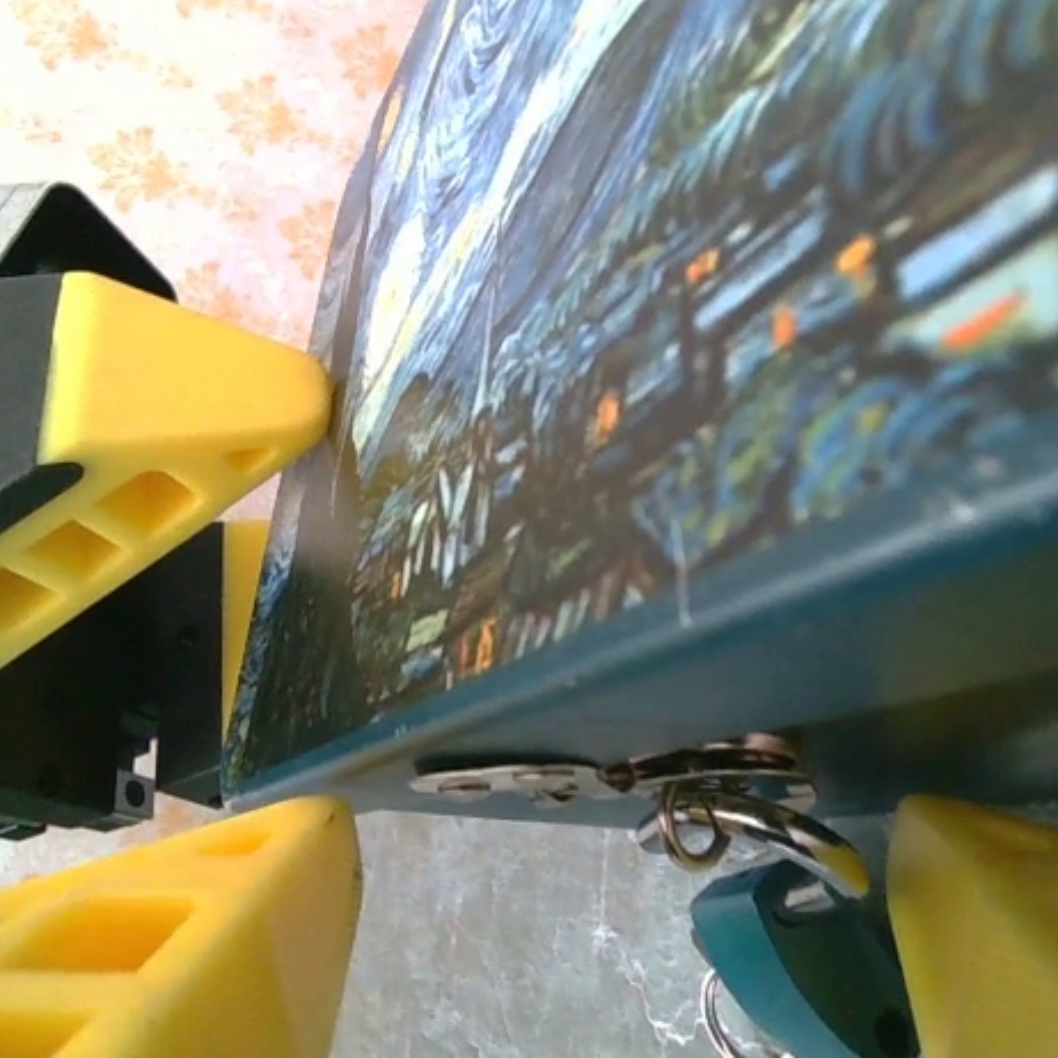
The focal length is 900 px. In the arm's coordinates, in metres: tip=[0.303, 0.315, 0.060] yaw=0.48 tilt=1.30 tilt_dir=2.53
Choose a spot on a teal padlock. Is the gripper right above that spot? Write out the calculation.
Teal padlock: at (795, 972)
Going straight down, the gripper lands at: (624, 837)
Gap right in the picture ≈ -0.005 m (measured in the arm's xy plane; from this camera angle, the point appears right of the landing spot)
Gap up in the picture ≈ -0.011 m
Picture right, in the arm's axes = (cos(yaw), sin(yaw)) = (cos(0.48), sin(0.48)) = (0.887, 0.462)
Picture up, in the arm's axes = (-sin(yaw), cos(yaw)) = (-0.462, 0.887)
Move = gap right × picture right + gap up × picture up = -0.005 × (0.887, 0.462) + (-0.011) × (-0.462, 0.887) = (0.001, -0.012) m
Target = tip + move = (0.303, 0.315) + (0.001, -0.012) = (0.304, 0.303) m
Length of the move = √(0.001² + (-0.012)²) = 0.012 m
Lined up (within 0.02 m)? 0.012 < 0.02, so yes
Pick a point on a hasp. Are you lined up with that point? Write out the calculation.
Hasp: at (569, 775)
Going straight down, the gripper lands at: (624, 837)
Gap right in the picture ≈ 0.005 m (measured in the arm's xy plane; from this camera angle, the point appears left of the landing spot)
Gap up in the picture ≈ 0.004 m
Picture right, in the arm's axes = (cos(yaw), sin(yaw)) = (cos(0.48), sin(0.48)) = (0.887, 0.462)
Picture up, in the arm's axes = (-sin(yaw), cos(yaw)) = (-0.462, 0.887)
Move = gap right × picture right + gap up × picture up = 0.005 × (0.887, 0.462) + 0.004 × (-0.462, 0.887) = (0.003, 0.006) m
Target = tip + move = (0.303, 0.315) + (0.003, 0.006) = (0.306, 0.321) m
Length of the move = √(0.003² + 0.006²) = 0.007 m
Lined up (within 0.02 m)? 0.007 < 0.02, so yes
